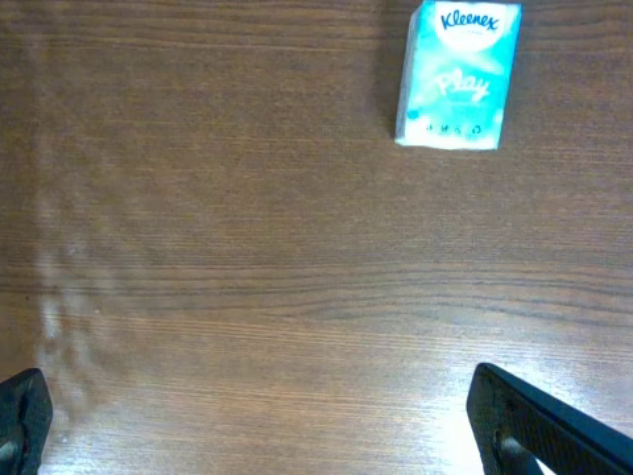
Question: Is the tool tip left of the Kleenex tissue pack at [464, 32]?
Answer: Yep

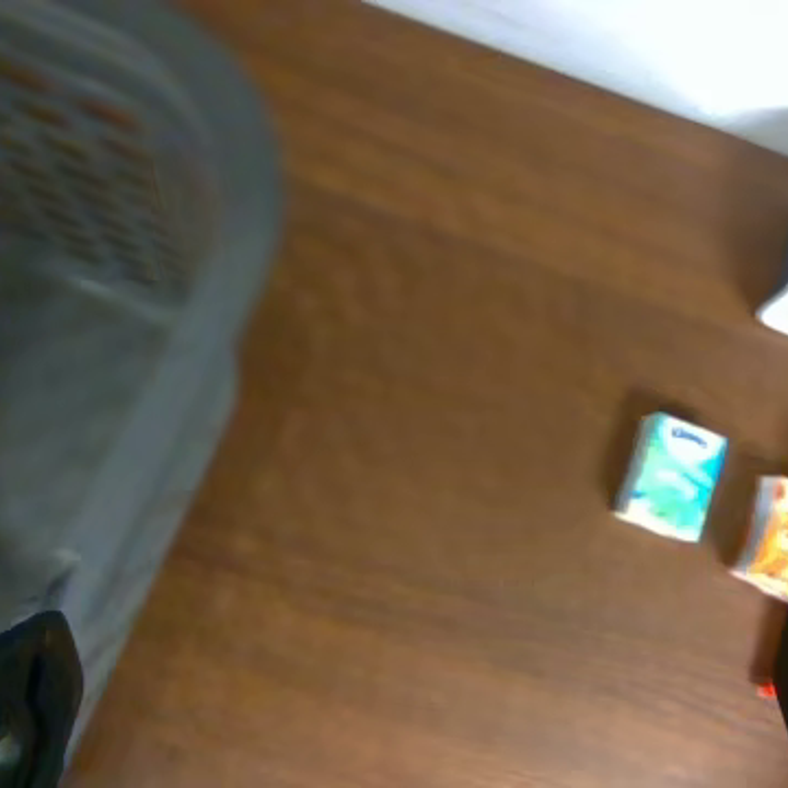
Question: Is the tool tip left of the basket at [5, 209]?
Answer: Nope

